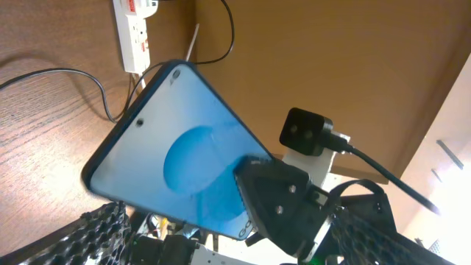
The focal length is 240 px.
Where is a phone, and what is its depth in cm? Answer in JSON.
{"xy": [160, 165], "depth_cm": 12.5}
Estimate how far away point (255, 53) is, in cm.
77.5
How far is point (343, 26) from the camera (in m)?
0.677
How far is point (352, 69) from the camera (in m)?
0.727
